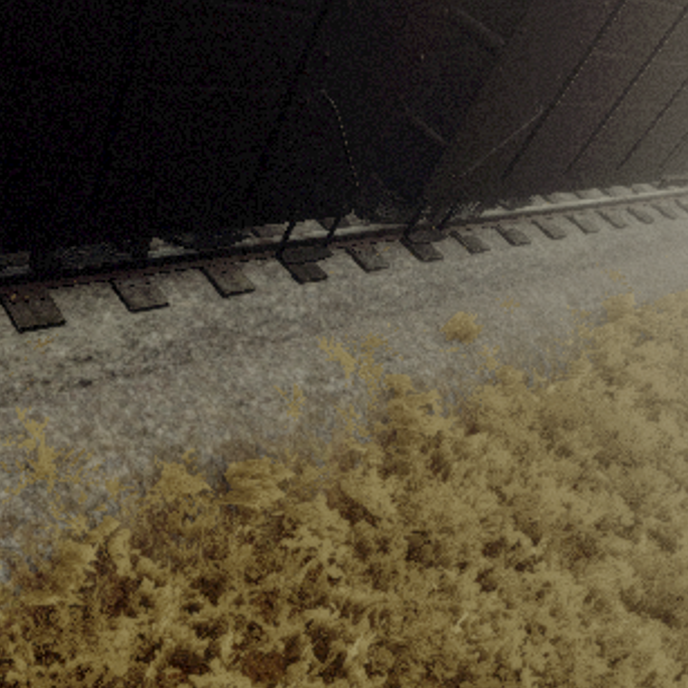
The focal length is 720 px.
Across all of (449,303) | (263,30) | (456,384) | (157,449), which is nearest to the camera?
(263,30)

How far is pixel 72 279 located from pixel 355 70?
9.39ft

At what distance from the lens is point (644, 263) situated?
12688 millimetres

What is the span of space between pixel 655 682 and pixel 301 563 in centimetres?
309

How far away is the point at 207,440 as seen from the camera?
574cm

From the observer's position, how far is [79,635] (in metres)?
4.43

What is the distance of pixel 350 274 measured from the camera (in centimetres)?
824

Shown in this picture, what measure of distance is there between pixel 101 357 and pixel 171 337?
2.37ft

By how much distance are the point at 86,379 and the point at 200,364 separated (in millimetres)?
1107

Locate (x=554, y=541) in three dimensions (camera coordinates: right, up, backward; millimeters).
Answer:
(1919, -1867, -6915)

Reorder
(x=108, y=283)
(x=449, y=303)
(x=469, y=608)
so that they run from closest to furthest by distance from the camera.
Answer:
(x=469, y=608) → (x=108, y=283) → (x=449, y=303)

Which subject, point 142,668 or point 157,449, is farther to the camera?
point 157,449

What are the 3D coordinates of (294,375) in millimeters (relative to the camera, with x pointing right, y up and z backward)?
(-494, -316, -6788)

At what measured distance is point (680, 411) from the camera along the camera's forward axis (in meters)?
10.2

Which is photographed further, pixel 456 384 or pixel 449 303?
pixel 449 303

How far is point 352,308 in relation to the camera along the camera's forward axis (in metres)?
7.91

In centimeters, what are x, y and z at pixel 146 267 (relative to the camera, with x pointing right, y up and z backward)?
(-187, 70, -660)

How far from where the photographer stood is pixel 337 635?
5.38m

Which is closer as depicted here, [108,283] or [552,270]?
[108,283]

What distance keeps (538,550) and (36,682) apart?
4.62 meters

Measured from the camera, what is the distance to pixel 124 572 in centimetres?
477

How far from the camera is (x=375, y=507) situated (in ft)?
19.8

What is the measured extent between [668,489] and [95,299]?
663cm
